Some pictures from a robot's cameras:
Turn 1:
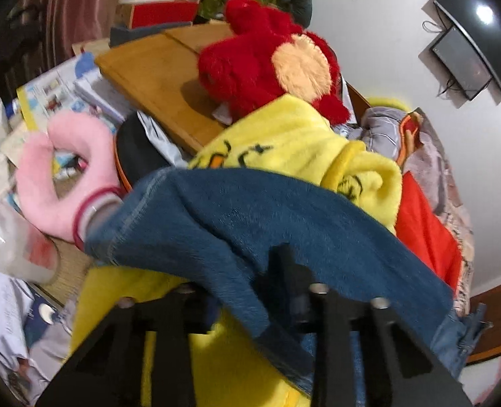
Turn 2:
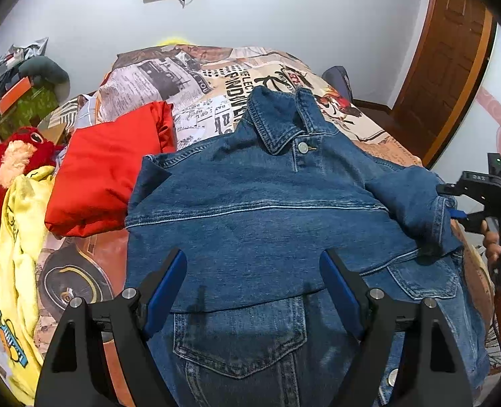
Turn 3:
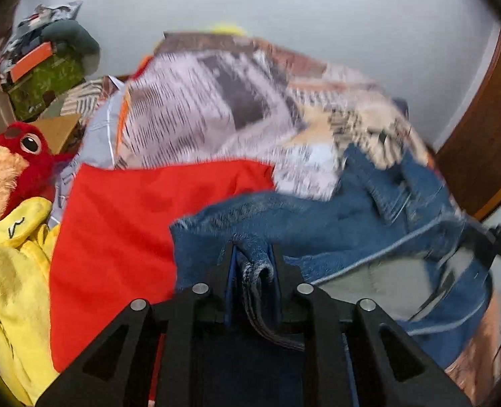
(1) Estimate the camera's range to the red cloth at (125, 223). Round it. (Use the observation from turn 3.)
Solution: Along the camera's viewing axis, the red cloth at (125, 223) is 16 centimeters out.
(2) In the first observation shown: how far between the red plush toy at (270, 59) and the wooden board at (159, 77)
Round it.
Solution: The distance from the red plush toy at (270, 59) to the wooden board at (159, 77) is 16 centimeters.
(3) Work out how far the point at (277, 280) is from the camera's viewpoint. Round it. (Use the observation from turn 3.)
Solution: Seen from the camera, the point at (277, 280) lies at a depth of 8 centimeters.
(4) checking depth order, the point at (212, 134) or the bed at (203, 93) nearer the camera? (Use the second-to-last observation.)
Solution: Between the point at (212, 134) and the bed at (203, 93), the one that comes first in depth is the point at (212, 134).
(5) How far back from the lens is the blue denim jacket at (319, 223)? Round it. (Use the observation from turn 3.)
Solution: Along the camera's viewing axis, the blue denim jacket at (319, 223) is 16 centimeters out.
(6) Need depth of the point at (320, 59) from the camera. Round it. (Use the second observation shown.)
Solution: The distance from the camera to the point at (320, 59) is 125 centimeters.
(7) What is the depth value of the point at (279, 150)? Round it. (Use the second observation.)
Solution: The depth of the point at (279, 150) is 27 centimeters.
